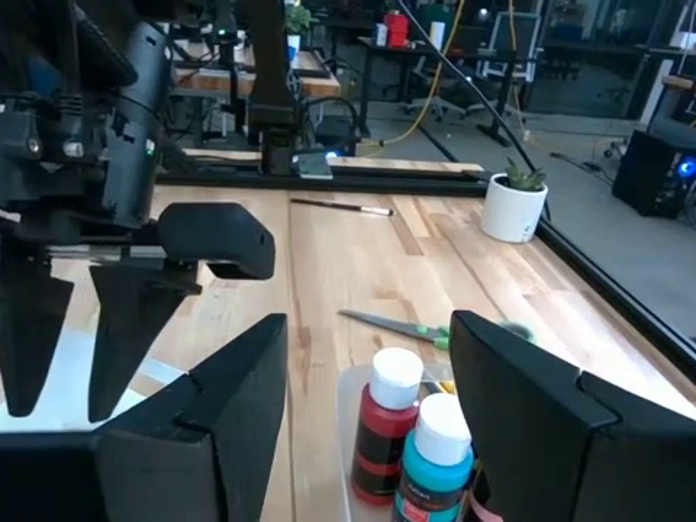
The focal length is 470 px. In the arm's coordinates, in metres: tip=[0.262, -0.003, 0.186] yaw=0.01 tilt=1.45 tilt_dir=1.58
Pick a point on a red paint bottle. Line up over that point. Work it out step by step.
Red paint bottle: at (389, 392)
Going straight down, the gripper lands: below the image
Error right in the image: about 0.022 m
Error up in the image: about 0.096 m
Image right, in the arm's axes = (cos(yaw), sin(yaw)) = (cos(0.01), sin(0.01)) = (1.000, 0.010)
Image up, in the arm's axes = (-sin(yaw), cos(yaw)) = (-0.010, 1.000)
Move = error right * image right + error up * image up = 0.022 * (1.000, 0.010) + 0.096 * (-0.010, 1.000) = (0.021, 0.096) m
Goal = tip + move = (0.262, -0.003) + (0.021, 0.096) = (0.283, 0.093) m
Length of the move = sqrt(0.021^2 + 0.096^2) = 0.098 m
Lined up before moving (within 0.02 m)? 0.098 >= 0.02, so no
